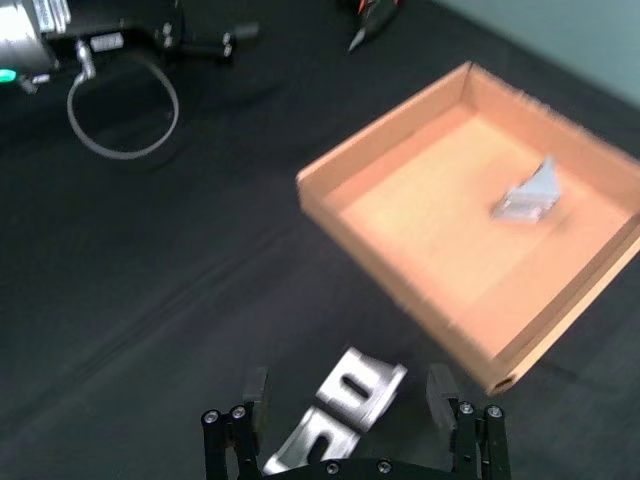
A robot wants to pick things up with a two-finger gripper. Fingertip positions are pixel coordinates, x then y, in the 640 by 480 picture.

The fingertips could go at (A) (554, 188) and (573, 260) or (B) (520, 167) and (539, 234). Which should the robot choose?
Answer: B

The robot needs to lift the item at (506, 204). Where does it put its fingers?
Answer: [[501, 190], [558, 220]]

